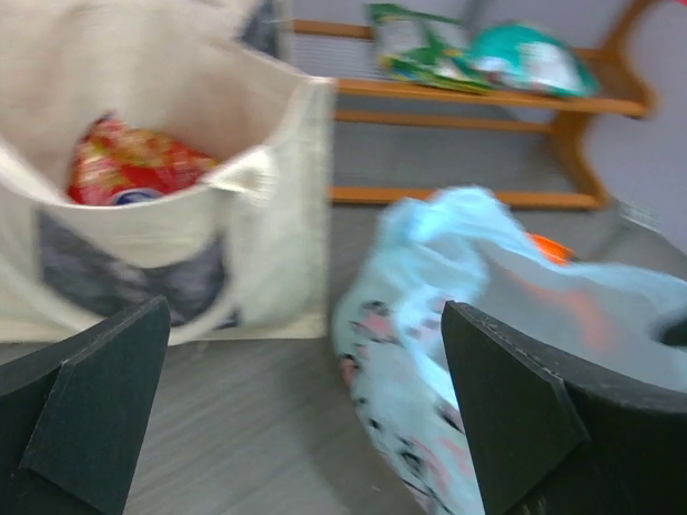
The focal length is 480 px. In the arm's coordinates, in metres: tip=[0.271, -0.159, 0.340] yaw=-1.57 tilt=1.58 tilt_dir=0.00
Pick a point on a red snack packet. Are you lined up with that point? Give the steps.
Red snack packet: pixel (124, 165)
Spot straight below the gripper: below the picture
Gap right in the picture: about -0.165 m
Gap up in the picture: about 0.313 m
Picture right, in the arm's axes = (cos(yaw), sin(yaw)) = (cos(-1.57), sin(-1.57)) = (0.001, -1.000)
Picture up, in the arm's axes = (-sin(yaw), cos(yaw)) = (1.000, 0.001)
Move = gap right * picture right + gap up * picture up = -0.165 * (0.001, -1.000) + 0.313 * (1.000, 0.001) = (0.313, 0.165) m
New position = tip + move = (0.271, -0.159) + (0.313, 0.165) = (0.584, 0.006) m
Length of the move = sqrt(0.313^2 + 0.165^2) = 0.354 m
Lined up (within 0.02 m)? 0.354 >= 0.02, so no
